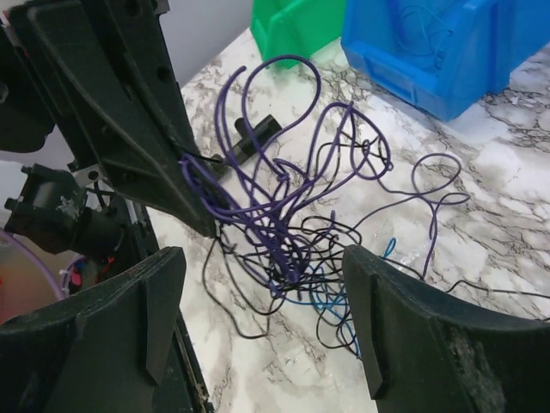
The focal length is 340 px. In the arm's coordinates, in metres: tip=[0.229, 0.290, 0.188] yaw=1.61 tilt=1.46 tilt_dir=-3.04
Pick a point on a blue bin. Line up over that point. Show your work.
Blue bin: at (432, 36)
Going straight down, the gripper lands at: (365, 333)
Offset right in the picture ~ 0.130 m
Offset up in the picture ~ 0.310 m
Picture right, in the arm's axes = (cos(yaw), sin(yaw)) = (cos(1.61), sin(1.61)) = (-0.039, 0.999)
Picture up, in the arm's axes = (-sin(yaw), cos(yaw)) = (-0.999, -0.039)
Move = offset right * picture right + offset up * picture up = 0.130 * (-0.039, 0.999) + 0.310 * (-0.999, -0.039) = (-0.315, 0.118) m
New position = tip + move = (0.229, 0.290) + (-0.315, 0.118) = (-0.086, 0.408) m
Distance to move = sqrt((-0.315)**2 + 0.118**2) = 0.336 m
Lined up to begin with (within 0.02 m)? 0.336 >= 0.02, so no
